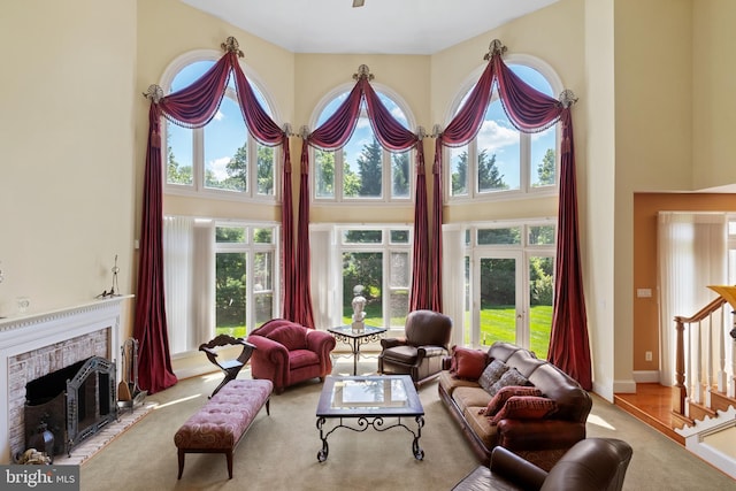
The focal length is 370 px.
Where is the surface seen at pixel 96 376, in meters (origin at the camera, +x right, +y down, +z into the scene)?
(-2.95, 1.42, 4.02)

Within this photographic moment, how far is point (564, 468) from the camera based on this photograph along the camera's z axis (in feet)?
6.60

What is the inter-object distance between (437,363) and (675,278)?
11.1ft

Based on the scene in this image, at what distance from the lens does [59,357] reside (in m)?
3.71

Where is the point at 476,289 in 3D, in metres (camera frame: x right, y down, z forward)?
(1.84, 0.74, 6.27)

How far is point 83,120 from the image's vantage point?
4.06m

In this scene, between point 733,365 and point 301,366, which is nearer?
point 733,365

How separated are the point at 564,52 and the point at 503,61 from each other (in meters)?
0.88

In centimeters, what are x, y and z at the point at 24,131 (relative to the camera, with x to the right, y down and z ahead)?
(-310, -103, 335)

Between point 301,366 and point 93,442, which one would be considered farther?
point 301,366

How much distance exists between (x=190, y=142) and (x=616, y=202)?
6094mm

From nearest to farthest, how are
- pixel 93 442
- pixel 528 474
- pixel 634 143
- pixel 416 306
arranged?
pixel 528 474, pixel 93 442, pixel 634 143, pixel 416 306

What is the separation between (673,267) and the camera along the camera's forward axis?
4.95 meters

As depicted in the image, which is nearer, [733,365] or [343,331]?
[733,365]

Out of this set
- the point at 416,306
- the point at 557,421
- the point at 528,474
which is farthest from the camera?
the point at 416,306

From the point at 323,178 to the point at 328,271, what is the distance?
174 cm

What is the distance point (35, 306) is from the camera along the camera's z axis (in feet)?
11.5

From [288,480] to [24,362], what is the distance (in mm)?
2563

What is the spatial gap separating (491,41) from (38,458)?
24.7 feet

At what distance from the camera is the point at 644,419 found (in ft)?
13.6

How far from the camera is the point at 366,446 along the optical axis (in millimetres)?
3641

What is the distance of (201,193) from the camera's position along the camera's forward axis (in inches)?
227

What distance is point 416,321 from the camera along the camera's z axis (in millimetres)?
5902
